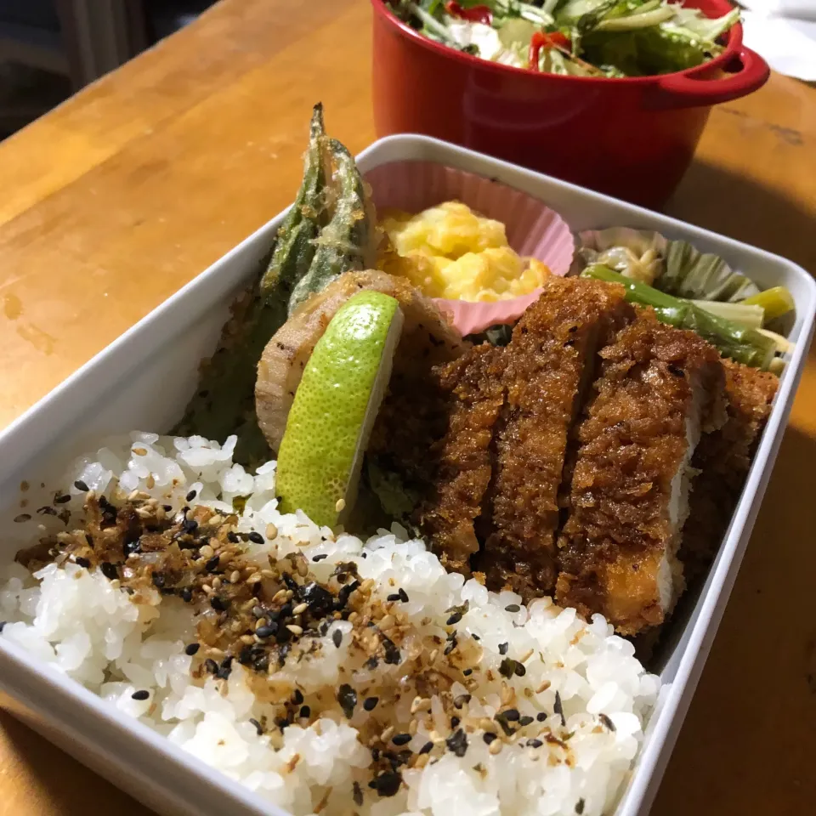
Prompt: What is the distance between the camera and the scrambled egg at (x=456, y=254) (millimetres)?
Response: about 335 mm

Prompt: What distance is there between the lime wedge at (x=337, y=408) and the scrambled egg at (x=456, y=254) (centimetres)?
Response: about 7.8 cm

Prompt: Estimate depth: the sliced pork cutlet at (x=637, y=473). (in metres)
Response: about 0.271 m

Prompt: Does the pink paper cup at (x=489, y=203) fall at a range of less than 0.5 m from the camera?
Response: yes

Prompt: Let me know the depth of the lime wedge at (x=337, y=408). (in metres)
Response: about 0.276 m

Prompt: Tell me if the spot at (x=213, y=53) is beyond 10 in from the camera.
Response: yes

